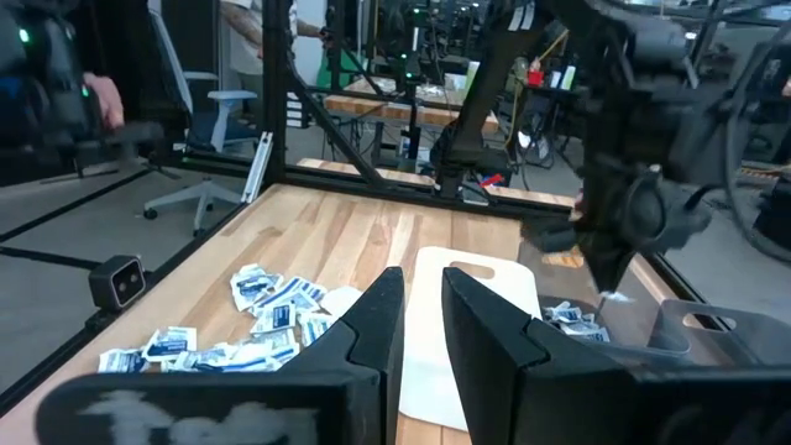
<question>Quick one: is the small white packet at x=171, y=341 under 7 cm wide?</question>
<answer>Yes.</answer>
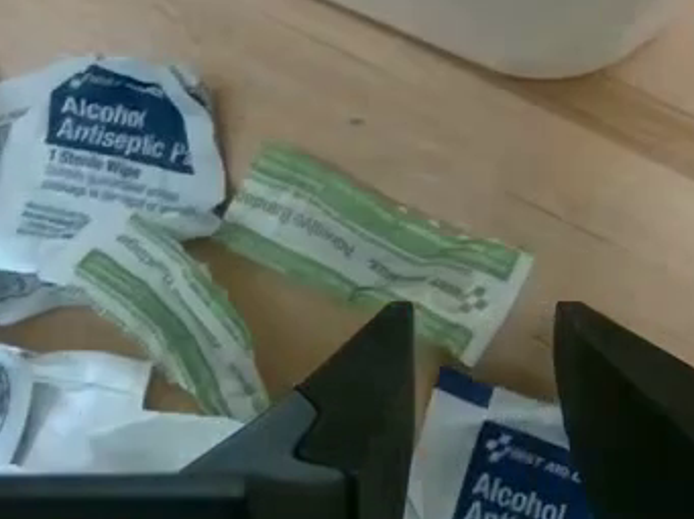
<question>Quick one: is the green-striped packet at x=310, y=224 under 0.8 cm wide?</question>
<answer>No.</answer>
